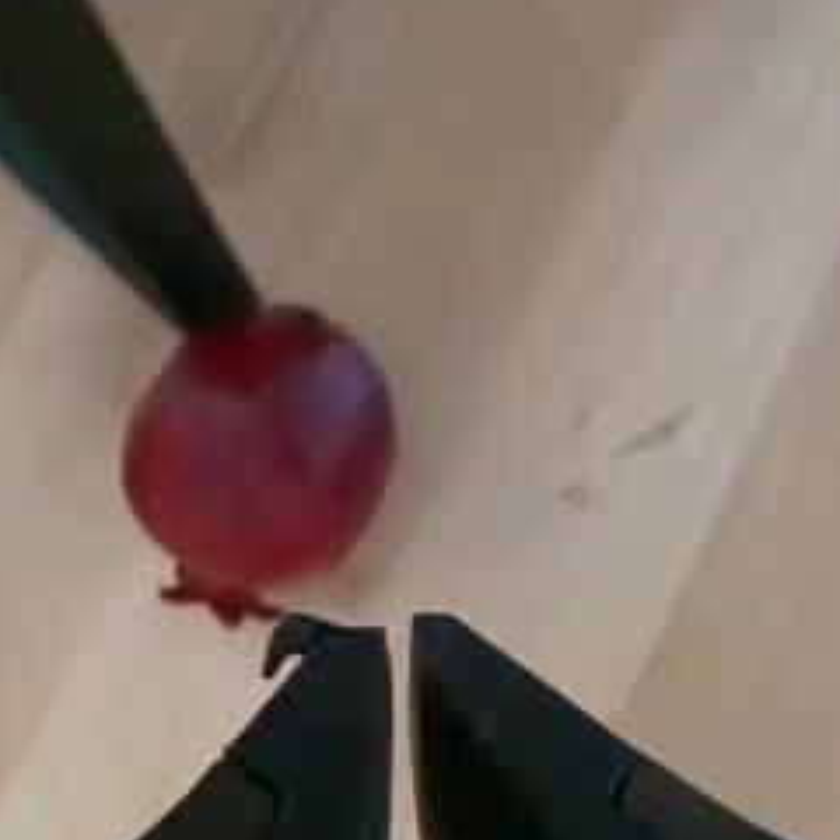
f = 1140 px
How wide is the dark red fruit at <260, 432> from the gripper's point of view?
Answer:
1.8 in
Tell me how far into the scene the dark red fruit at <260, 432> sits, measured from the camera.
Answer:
7.0 in
